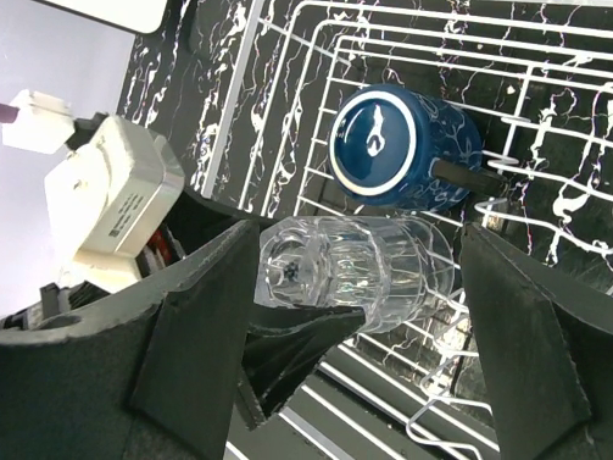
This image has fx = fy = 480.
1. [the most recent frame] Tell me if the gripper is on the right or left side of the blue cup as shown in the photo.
left
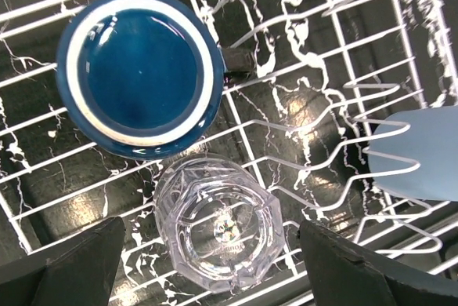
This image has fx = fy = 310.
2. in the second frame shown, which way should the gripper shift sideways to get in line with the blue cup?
left
